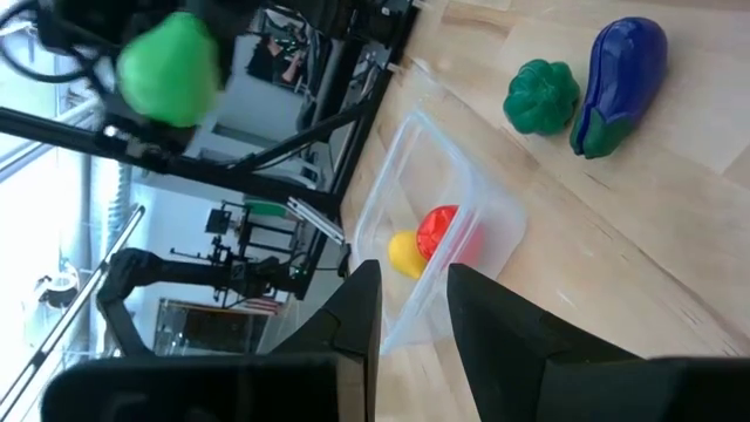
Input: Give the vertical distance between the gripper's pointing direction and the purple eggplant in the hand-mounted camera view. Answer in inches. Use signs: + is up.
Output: 2.1
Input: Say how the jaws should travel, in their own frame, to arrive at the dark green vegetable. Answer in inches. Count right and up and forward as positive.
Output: (3.9, 1.6, 6.2)
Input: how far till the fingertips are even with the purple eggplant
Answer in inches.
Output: 4.5
